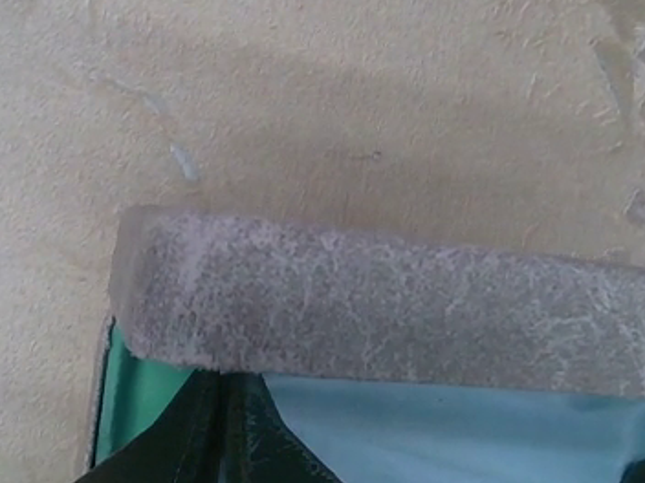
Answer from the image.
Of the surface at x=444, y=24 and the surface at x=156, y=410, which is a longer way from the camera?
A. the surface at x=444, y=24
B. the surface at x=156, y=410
A. the surface at x=444, y=24
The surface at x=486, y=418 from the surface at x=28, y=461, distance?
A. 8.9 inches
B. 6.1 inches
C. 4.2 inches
C. 4.2 inches
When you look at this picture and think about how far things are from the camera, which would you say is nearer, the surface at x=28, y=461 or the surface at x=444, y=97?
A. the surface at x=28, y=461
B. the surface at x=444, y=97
A. the surface at x=28, y=461
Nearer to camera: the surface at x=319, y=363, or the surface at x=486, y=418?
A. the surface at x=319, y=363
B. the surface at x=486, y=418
A. the surface at x=319, y=363
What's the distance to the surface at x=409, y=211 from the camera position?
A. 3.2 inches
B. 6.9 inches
B. 6.9 inches
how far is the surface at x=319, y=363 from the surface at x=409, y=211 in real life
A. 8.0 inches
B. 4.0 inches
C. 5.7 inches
B. 4.0 inches
